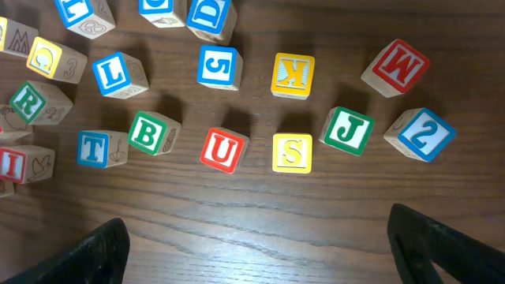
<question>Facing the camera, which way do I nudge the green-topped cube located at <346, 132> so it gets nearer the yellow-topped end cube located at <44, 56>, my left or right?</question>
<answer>right</answer>
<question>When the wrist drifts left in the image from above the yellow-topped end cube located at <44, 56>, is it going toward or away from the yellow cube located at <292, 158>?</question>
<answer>away from</answer>
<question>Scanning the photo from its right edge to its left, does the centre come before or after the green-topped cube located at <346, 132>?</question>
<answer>after</answer>
